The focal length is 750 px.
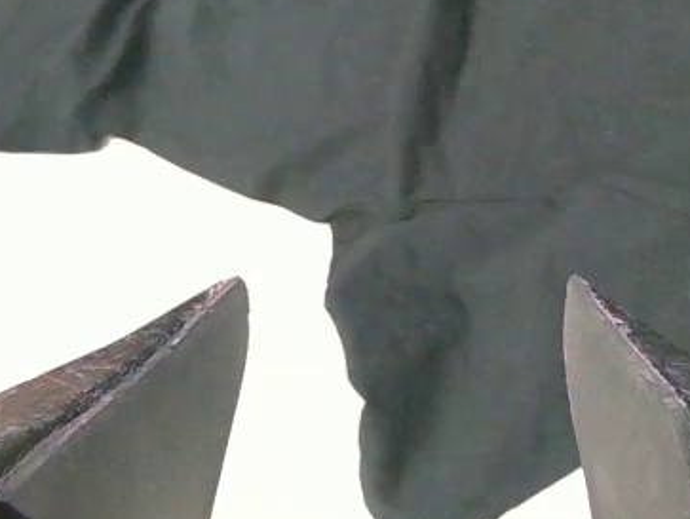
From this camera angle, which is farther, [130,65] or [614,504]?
[130,65]

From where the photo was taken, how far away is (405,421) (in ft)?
1.04

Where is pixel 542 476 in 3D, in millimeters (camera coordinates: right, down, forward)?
(83, 90, 311)

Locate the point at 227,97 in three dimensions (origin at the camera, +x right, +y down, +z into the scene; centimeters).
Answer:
(-6.3, -8.8, 40.8)

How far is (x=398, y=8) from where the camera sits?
1.143ft

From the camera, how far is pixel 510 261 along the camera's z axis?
0.32 meters

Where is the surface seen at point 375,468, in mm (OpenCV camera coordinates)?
(14, 89, 326)

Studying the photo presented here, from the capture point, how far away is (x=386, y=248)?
334 millimetres

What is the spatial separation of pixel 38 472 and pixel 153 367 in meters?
0.03

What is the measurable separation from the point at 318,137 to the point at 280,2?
0.256ft

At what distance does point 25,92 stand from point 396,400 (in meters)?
0.34

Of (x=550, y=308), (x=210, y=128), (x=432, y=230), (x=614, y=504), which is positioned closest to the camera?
(x=614, y=504)

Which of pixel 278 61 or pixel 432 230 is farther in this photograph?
pixel 278 61

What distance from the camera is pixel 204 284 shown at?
417 millimetres

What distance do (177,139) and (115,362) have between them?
0.34 m

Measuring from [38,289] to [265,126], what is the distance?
199mm

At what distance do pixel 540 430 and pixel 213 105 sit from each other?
241mm

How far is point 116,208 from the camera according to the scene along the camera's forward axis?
0.46 meters

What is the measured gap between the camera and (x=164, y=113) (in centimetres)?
43.4

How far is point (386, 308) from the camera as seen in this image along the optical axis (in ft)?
1.06

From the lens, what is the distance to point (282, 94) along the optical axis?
0.39 metres

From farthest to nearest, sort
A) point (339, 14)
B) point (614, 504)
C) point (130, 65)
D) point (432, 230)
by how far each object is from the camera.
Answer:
point (130, 65) > point (339, 14) > point (432, 230) > point (614, 504)

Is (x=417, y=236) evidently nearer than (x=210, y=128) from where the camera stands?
Yes
